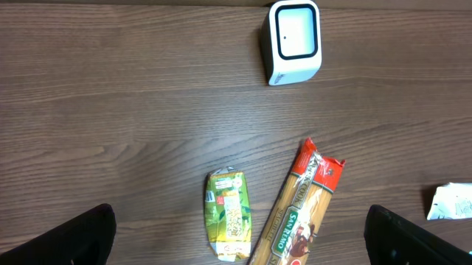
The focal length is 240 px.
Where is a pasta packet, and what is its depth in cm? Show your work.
Pixel: (284, 246)
Edges: (277, 200), (321, 219)
Span in the image = sqrt((321 - 277)^2 + (219 - 200)^2) = 48 px
True span: about 7.7 cm
Depth = focal length * true span / span in the image = 240 * 7.7 / 48 = 38.5 cm
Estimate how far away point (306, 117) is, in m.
0.456
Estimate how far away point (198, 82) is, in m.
0.430
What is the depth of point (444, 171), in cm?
49.2
